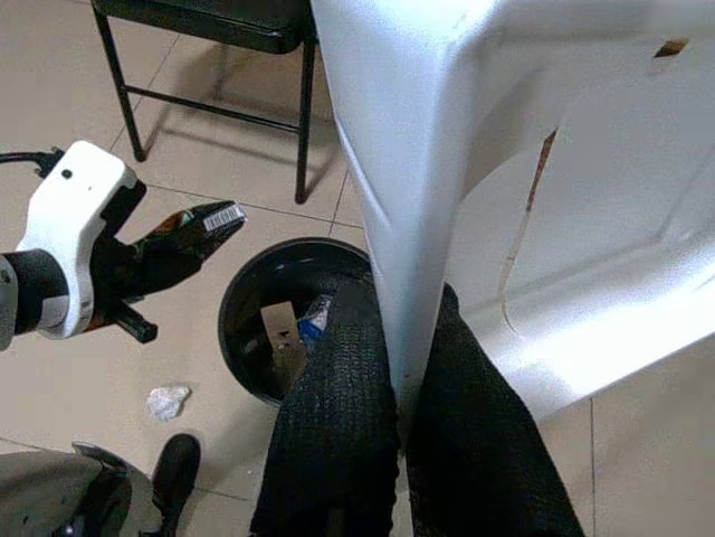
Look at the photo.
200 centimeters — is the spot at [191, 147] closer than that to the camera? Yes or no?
Yes.
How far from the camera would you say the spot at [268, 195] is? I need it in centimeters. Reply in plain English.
The spot at [268, 195] is at a depth of 99.7 centimeters.
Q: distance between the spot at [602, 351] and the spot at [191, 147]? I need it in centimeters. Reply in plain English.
The real-world distance between the spot at [602, 351] and the spot at [191, 147] is approximately 99.8 centimeters.
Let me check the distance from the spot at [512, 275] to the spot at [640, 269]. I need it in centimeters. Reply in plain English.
The spot at [640, 269] lies at a distance from the spot at [512, 275] of about 9.8 centimeters.
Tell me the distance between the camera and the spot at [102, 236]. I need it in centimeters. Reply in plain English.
The distance between the lens and the spot at [102, 236] is 25.4 centimeters.
